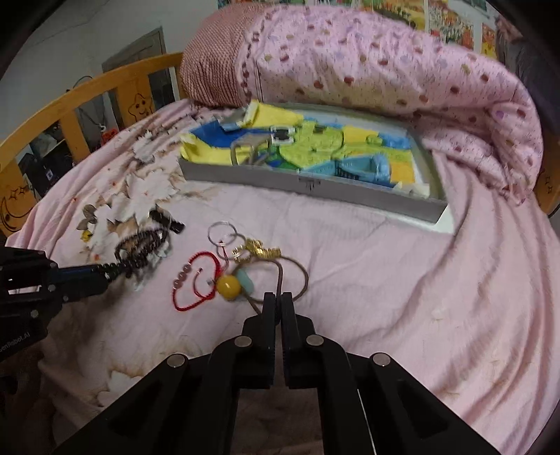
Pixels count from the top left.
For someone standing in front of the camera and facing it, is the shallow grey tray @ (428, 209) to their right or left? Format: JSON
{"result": "left"}
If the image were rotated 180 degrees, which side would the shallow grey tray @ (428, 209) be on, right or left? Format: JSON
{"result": "left"}
